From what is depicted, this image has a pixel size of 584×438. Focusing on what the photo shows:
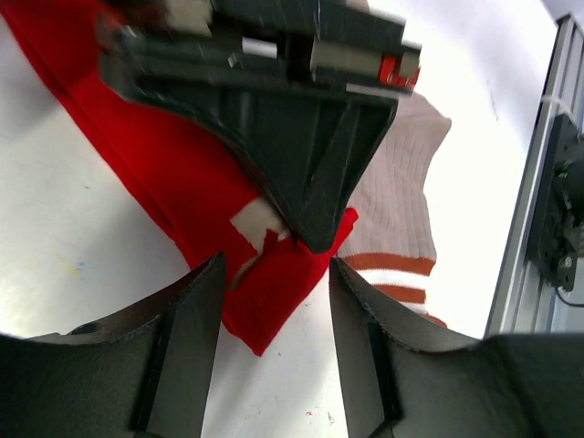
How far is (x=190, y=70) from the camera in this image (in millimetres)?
94

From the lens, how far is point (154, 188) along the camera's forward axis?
0.161 metres

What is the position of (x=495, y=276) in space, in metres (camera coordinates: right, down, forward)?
(0.171, 0.046, 0.296)

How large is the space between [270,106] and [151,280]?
93 mm

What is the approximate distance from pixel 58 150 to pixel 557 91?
0.516 meters

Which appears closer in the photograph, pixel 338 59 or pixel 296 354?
pixel 338 59

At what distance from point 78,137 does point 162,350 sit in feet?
0.382

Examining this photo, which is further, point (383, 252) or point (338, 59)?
point (383, 252)

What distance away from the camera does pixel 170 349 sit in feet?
0.271

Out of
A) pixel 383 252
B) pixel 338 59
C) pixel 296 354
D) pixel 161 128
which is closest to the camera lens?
pixel 338 59

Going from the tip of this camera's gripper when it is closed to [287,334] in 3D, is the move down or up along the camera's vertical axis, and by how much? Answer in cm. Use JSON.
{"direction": "down", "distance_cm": 4.2}

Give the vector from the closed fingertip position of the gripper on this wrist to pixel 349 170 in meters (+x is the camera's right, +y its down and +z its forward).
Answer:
(0.031, -0.040, 0.005)

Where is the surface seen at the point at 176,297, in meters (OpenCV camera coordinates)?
(-0.031, 0.021, 0.096)

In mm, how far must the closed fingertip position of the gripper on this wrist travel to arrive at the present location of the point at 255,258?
30

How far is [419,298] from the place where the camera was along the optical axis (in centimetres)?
23.1

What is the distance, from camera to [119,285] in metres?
0.151

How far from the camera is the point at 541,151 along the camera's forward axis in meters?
0.367

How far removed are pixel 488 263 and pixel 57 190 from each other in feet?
0.996

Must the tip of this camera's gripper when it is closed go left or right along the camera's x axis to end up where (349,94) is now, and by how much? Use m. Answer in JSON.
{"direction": "right", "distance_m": 0.026}

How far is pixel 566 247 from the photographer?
13.68 inches

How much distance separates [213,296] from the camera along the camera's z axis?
0.124 m

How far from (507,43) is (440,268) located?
284 mm

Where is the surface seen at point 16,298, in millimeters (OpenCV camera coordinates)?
(-102, 29, 132)

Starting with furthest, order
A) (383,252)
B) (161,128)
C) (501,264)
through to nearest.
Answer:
(501,264)
(383,252)
(161,128)

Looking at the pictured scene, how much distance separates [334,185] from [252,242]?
5.0 centimetres

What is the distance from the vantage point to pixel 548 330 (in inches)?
12.61

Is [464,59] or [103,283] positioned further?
[464,59]
